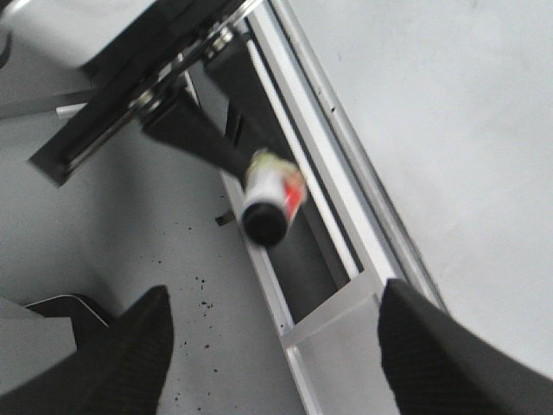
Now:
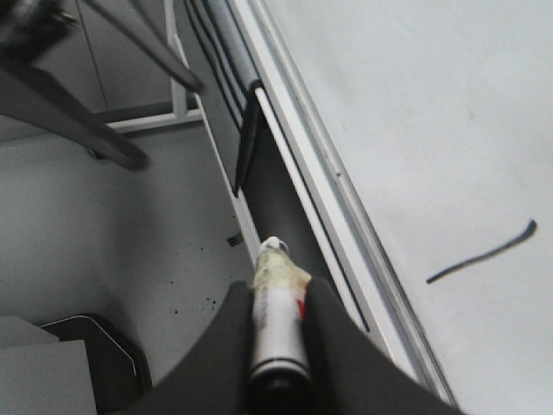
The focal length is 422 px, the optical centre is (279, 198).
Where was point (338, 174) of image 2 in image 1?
[332, 109]
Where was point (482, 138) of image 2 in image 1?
[484, 27]
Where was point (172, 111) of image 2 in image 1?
hidden
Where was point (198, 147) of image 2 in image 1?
hidden
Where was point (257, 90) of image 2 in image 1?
[247, 43]
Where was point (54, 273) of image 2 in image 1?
[38, 253]
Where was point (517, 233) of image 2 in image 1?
[519, 121]
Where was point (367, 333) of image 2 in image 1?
[361, 273]
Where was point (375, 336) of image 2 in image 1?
[370, 274]
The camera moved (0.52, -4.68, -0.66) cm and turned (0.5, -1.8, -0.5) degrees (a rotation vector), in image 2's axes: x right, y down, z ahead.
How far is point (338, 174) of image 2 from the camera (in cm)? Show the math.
Same point in image 1: (332, 109)
Lens distortion: small
With the camera's turn undone = (332, 109) rotated by (-0.5, 1.8, 0.5) degrees = (346, 113)
Parallax in y = 113 − 174 = -61 px
Pixels from centre = 113 − 198 = -85 px
Depth = (focal length × move down − pixels from centre × move ahead) / parallax = (422 × (-4.68) − (-85) × (-0.66)) / (-61) = (-1974.96 − 56.1) / (-61) = -2031.06 / (-61) = 33.3 cm
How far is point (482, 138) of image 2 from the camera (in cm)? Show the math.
Same point in image 1: (484, 27)
Lens distortion: small
With the camera's turn undone = (484, 27) rotated by (-0.5, 1.8, 0.5) degrees = (501, 30)
Parallax in y = 30 − 138 = -108 px
Pixels from centre = 30 − 198 = -168 px
Depth = (focal length × move down − pixels from centre × move ahead) / parallax = (422 × (-4.68) − (-168) × (-0.66)) / (-108) = (-1974.96 − 110.88) / (-108) = -2085.84 / (-108) = 19.3 cm
